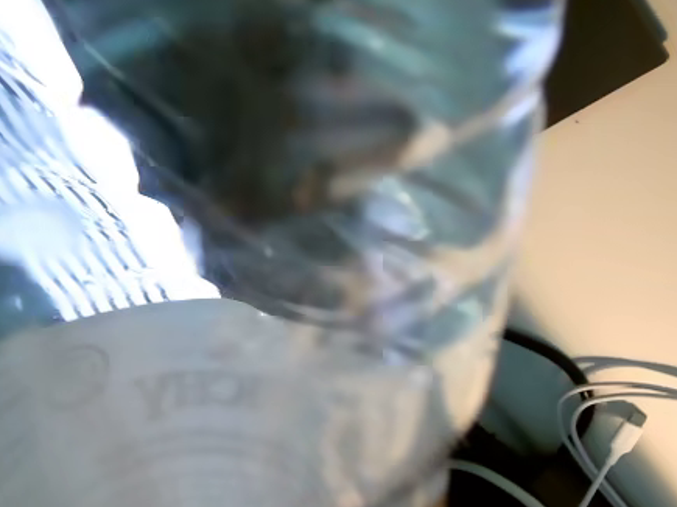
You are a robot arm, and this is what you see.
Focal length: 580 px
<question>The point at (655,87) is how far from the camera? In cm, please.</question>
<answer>20.9 centimetres</answer>
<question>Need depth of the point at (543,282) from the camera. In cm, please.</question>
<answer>28.0 centimetres</answer>
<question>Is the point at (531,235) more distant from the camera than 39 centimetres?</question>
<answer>no</answer>
